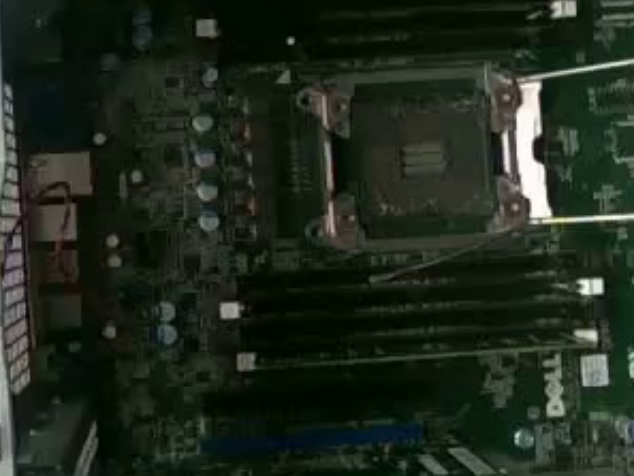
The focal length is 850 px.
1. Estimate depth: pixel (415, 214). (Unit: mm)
369
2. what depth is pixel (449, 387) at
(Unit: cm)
37.4
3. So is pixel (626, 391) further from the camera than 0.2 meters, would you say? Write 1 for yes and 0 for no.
1
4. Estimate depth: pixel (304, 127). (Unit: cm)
36.3
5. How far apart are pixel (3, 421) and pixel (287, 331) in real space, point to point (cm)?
17.2
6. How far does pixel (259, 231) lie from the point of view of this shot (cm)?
35.5
